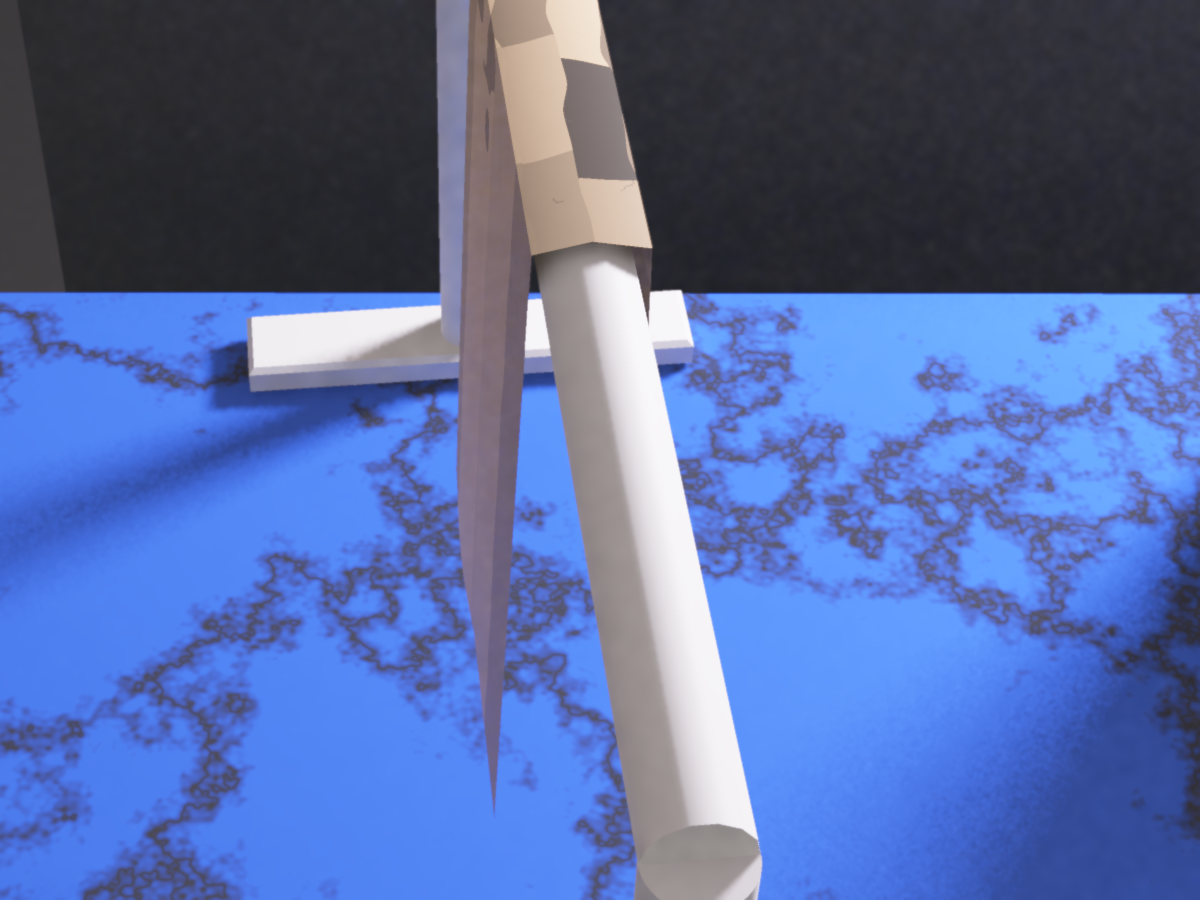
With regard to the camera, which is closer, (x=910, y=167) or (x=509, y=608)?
(x=509, y=608)

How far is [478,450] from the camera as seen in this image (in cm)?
62.6

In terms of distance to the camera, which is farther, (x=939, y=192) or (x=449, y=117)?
(x=939, y=192)

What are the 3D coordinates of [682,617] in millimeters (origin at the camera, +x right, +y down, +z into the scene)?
(15, 30, 424)

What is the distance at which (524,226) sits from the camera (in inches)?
19.57

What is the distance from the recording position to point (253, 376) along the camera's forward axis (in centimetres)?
85.1

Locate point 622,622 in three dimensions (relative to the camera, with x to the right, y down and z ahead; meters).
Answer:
(0.004, 0.031, 0.425)

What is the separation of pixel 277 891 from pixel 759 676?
0.171 meters

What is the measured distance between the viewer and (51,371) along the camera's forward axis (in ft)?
2.828

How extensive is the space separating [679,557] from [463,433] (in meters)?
0.240

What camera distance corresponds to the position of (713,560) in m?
0.811

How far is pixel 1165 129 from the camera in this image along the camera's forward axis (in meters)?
1.069

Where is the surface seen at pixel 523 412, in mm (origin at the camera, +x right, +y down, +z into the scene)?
(-27, -13, 857)

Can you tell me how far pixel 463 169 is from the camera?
0.802 metres

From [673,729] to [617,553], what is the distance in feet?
0.137

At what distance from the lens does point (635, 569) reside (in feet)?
1.413

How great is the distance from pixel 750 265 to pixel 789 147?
0.071 m

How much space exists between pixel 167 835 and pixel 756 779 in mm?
182

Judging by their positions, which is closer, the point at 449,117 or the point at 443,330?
the point at 449,117

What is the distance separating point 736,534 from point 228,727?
0.609 ft

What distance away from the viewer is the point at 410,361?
857 mm

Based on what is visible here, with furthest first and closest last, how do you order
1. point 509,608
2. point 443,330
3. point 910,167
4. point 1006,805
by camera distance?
point 910,167
point 443,330
point 509,608
point 1006,805

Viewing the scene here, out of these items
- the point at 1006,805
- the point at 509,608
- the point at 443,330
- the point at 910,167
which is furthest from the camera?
the point at 910,167
